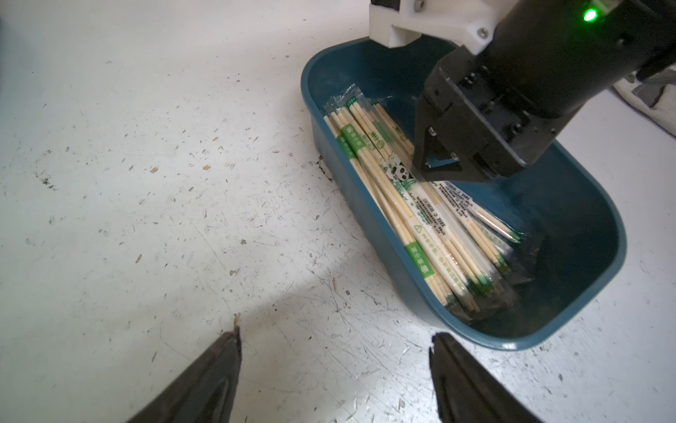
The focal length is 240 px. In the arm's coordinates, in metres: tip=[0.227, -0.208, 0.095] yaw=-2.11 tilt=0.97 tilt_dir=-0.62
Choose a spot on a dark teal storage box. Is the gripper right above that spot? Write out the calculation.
Dark teal storage box: pixel (552, 200)
Where the gripper would land: (324, 344)
Gap right in the image ≈ 0.188 m
Gap up in the image ≈ 0.100 m
Image right, in the arm's axes = (cos(yaw), sin(yaw)) = (cos(-2.11), sin(-2.11)) = (-0.513, -0.858)
Image up, in the arm's axes = (-sin(yaw), cos(yaw)) = (0.858, -0.513)
Move = gap right × image right + gap up × image up = 0.188 × (-0.513, -0.858) + 0.100 × (0.858, -0.513) = (-0.011, -0.213) m
Target = tip + move = (0.227, -0.208) + (-0.011, -0.213) = (0.216, -0.421) m
Length of the move = √((-0.011)² + (-0.213)²) = 0.213 m
Lined up (within 0.02 m)? 0.213 ≥ 0.02, so no
